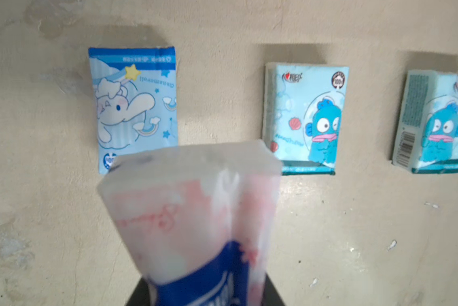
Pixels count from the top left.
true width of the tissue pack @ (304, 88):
2.0 in
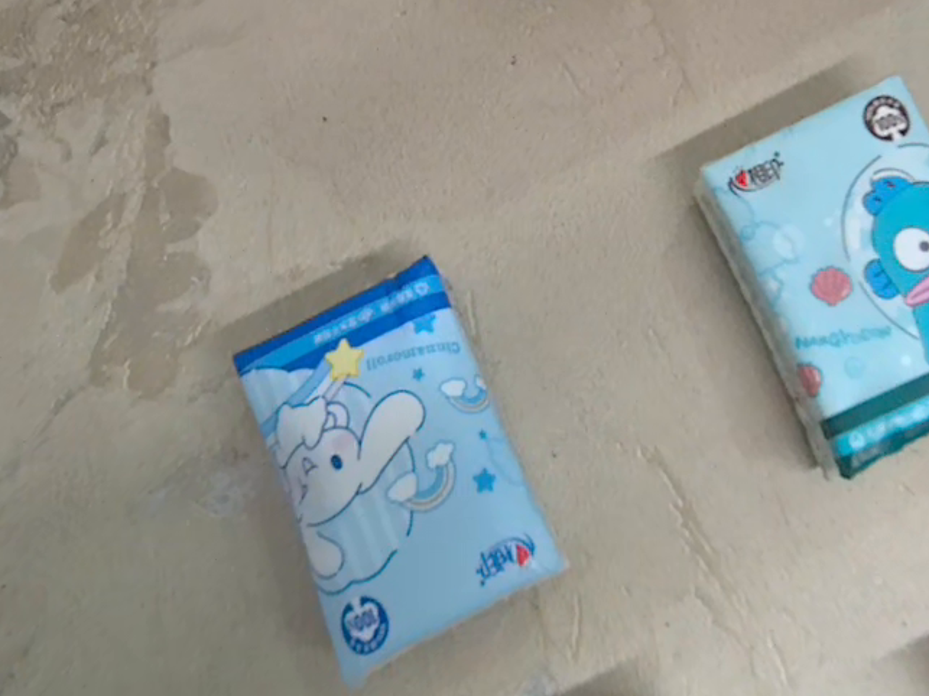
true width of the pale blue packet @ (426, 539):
1.9 in
